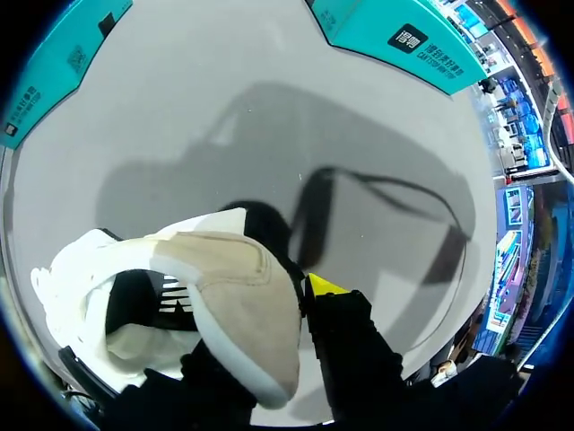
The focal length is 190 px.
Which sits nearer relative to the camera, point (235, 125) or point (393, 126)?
point (235, 125)

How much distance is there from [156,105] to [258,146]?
12.5cm

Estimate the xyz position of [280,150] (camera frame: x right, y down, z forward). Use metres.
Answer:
(-0.010, -0.052, 0.171)

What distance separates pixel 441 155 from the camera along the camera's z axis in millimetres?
243

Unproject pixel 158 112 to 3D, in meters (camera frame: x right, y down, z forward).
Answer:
(-0.135, -0.096, 0.141)

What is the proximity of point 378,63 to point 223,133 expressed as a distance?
0.897 feet

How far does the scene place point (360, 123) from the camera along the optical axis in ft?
0.65

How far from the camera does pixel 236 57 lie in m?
0.16

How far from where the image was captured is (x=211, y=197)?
0.503 ft

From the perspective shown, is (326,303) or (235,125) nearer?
(326,303)

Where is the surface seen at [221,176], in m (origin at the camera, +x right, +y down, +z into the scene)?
(-0.060, -0.026, 0.157)

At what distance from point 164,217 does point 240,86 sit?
5.86 inches

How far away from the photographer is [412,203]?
21.2cm

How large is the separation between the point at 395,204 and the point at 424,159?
104mm

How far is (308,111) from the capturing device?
182 mm

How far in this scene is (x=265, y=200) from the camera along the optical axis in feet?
0.54

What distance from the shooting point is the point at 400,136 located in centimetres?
21.5

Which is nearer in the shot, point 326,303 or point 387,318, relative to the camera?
point 326,303

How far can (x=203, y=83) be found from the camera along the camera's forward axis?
6.07 inches

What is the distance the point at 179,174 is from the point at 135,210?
5.7 cm

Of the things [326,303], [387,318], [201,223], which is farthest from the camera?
[387,318]

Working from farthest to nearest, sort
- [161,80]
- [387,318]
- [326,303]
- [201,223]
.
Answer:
1. [387,318]
2. [161,80]
3. [201,223]
4. [326,303]

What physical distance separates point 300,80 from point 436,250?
301 millimetres
